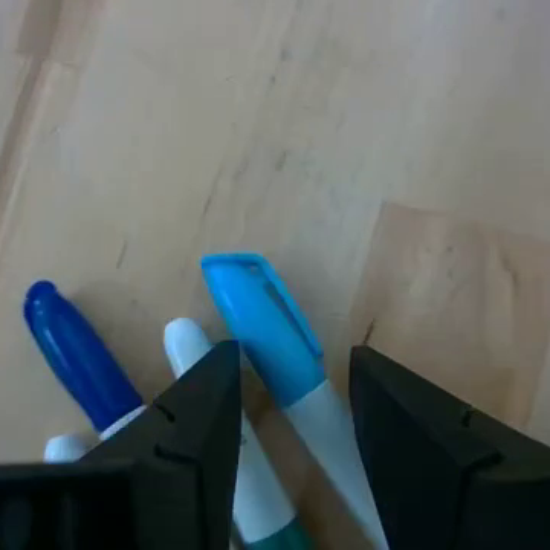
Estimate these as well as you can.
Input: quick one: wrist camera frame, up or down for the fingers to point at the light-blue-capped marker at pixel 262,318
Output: up
